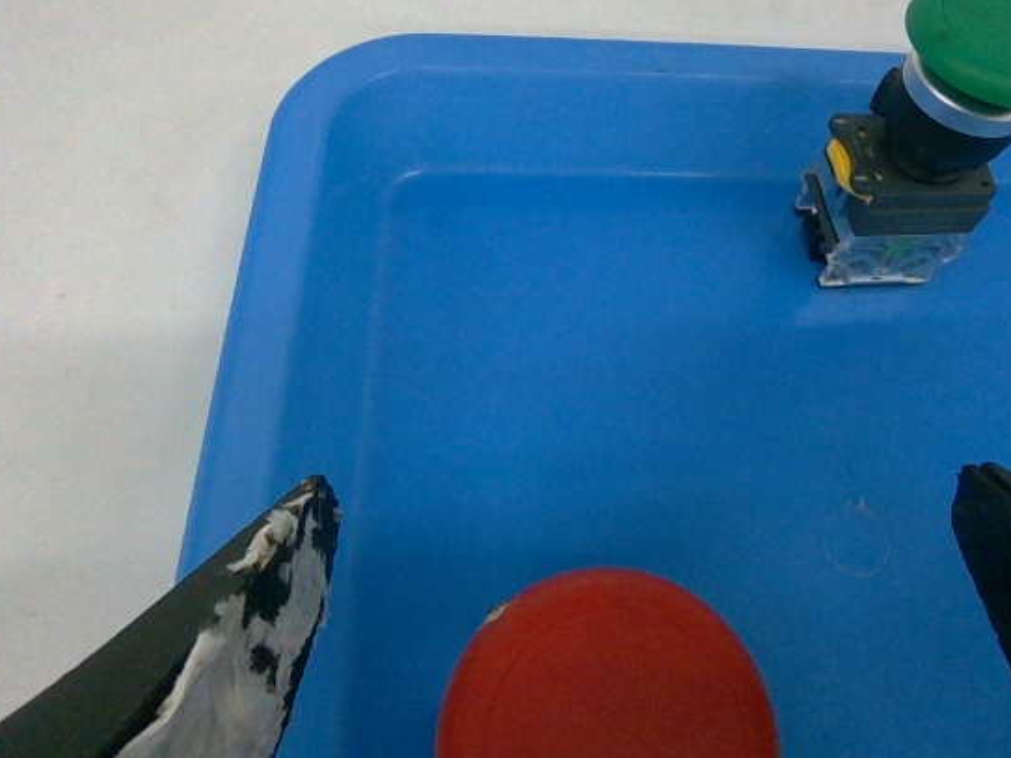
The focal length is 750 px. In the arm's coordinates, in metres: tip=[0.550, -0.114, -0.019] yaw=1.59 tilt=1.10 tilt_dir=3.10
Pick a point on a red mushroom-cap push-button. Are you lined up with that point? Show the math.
Red mushroom-cap push-button: pixel (606, 667)
Where the gripper would land if lowered straight down: (600, 597)
Gap right in the picture ≈ -0.007 m
Gap up in the picture ≈ -0.023 m
Picture right, in the arm's axes = (cos(yaw), sin(yaw)) = (cos(1.59), sin(1.59)) = (-0.019, 1.000)
Picture up, in the arm's axes = (-sin(yaw), cos(yaw)) = (-1.000, -0.019)
Move = gap right × picture right + gap up × picture up = -0.007 × (-0.019, 1.000) + (-0.023) × (-1.000, -0.019) = (0.023, -0.007) m
New position = tip + move = (0.550, -0.114) + (0.023, -0.007) = (0.573, -0.121) m
Length of the move = √(0.023² + (-0.007)²) = 0.024 m
Lined up (within 0.02 m)? 0.024 ≥ 0.02, so no
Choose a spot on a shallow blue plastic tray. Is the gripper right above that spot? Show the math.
Shallow blue plastic tray: pixel (537, 330)
Where the gripper would land if lowered straight down: (600, 597)
Gap right in the picture ≈ -0.014 m
Gap up in the picture ≈ 0.063 m
Picture right, in the arm's axes = (cos(yaw), sin(yaw)) = (cos(1.59), sin(1.59)) = (-0.019, 1.000)
Picture up, in the arm's axes = (-sin(yaw), cos(yaw)) = (-1.000, -0.019)
Move = gap right × picture right + gap up × picture up = -0.014 × (-0.019, 1.000) + 0.063 × (-1.000, -0.019) = (-0.063, -0.015) m
New position = tip + move = (0.550, -0.114) + (-0.063, -0.015) = (0.487, -0.129) m
Length of the move = √((-0.063)² + (-0.015)²) = 0.065 m
Lined up (within 0.02 m)? 0.065 ≥ 0.02, so no
